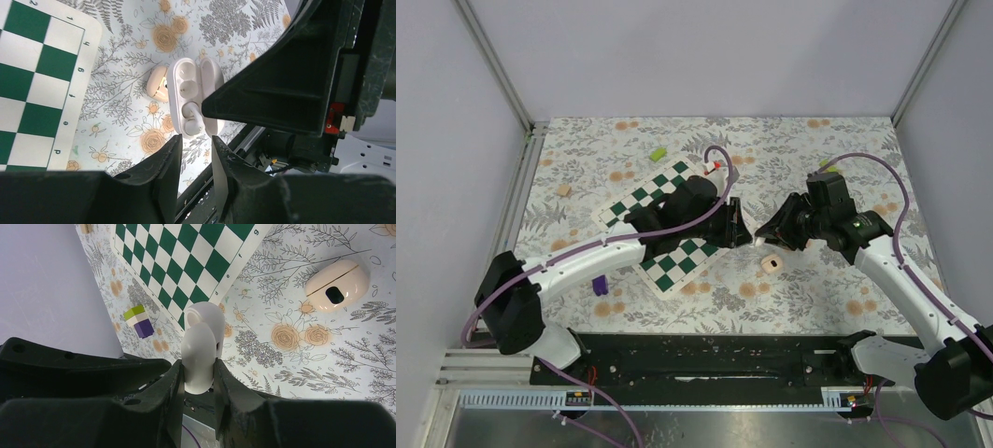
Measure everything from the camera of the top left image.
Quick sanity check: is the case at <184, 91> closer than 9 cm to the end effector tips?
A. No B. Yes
B.
